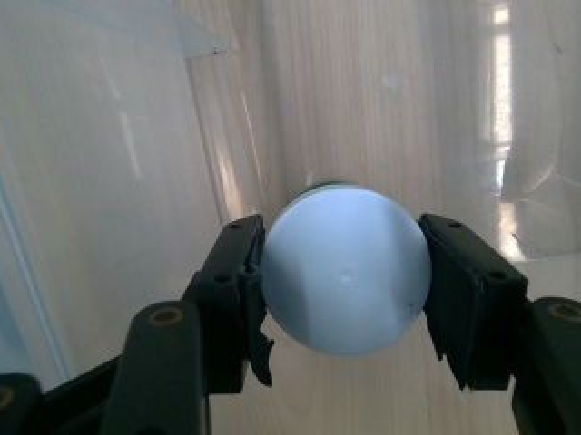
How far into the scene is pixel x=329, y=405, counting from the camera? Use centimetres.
16.9 centimetres.
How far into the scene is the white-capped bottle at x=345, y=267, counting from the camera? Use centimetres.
8.9 centimetres.
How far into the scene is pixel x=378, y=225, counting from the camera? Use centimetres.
9.0 centimetres.
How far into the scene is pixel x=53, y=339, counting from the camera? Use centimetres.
16.8 centimetres.
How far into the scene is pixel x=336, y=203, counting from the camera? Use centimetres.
9.1 centimetres.
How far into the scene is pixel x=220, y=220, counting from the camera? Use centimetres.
14.9 centimetres.
